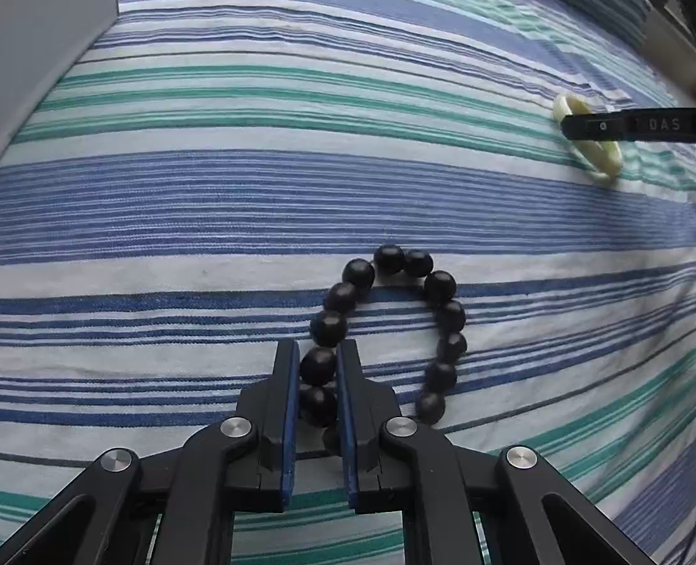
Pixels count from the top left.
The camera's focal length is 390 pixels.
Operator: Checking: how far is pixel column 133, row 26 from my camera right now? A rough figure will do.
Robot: Approx. 18 cm.
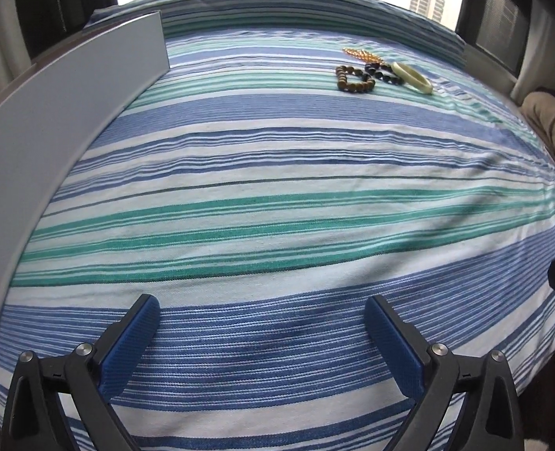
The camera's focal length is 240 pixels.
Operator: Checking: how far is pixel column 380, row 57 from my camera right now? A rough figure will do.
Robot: Approx. 36 cm.
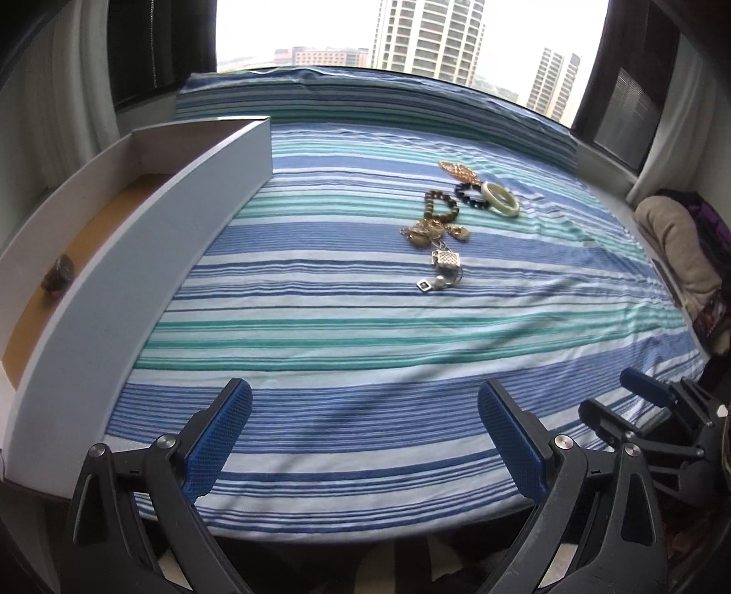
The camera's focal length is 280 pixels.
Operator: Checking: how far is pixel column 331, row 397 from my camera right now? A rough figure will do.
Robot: Approx. 20 cm.
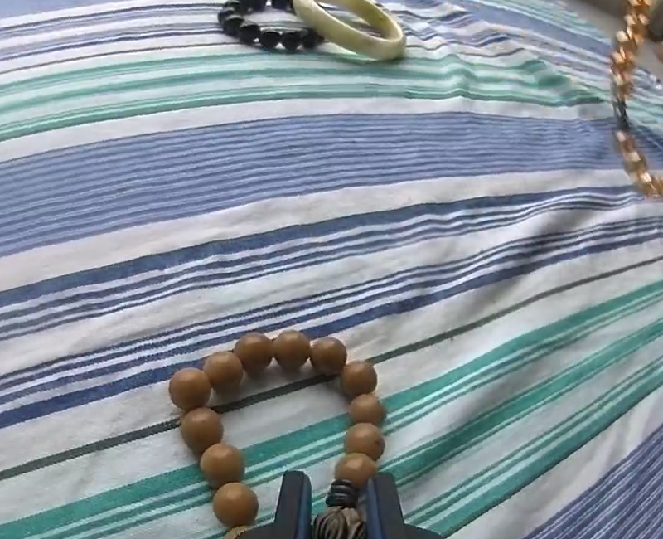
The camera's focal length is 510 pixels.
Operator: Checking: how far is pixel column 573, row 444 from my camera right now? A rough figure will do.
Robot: Approx. 16 cm.
